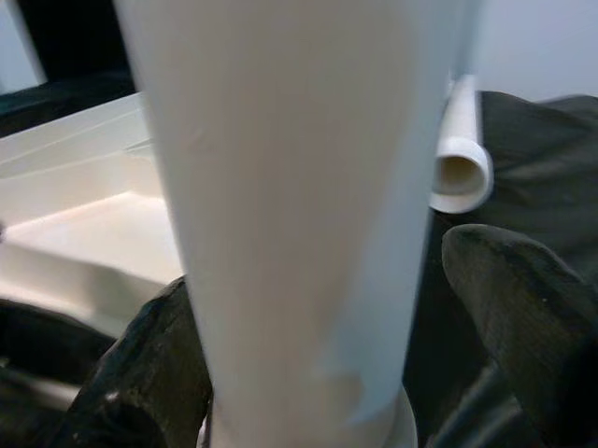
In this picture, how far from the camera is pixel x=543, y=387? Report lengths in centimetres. 6.2 centimetres
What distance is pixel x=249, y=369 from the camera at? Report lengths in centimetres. 6.8 centimetres
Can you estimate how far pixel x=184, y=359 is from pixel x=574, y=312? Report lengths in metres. 0.066 metres
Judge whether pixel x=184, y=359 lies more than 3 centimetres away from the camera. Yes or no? yes
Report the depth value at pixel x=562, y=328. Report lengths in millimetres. 60 millimetres
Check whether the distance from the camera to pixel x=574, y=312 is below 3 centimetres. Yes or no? no
